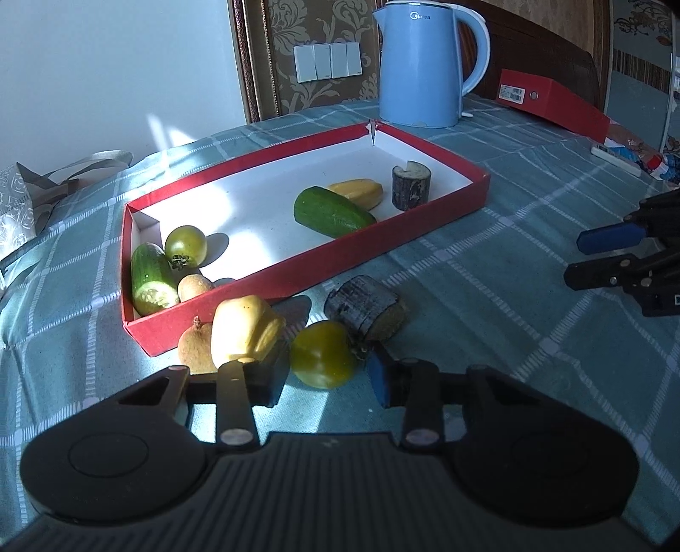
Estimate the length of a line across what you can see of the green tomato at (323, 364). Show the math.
True span ≈ 3.2 cm
Opposite edges: (310, 324), (332, 389)
Span in the image = √((332 - 310)² + (389 - 324)²) = 69 px
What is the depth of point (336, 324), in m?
0.146
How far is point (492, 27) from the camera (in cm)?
74.1
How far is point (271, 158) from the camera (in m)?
0.339
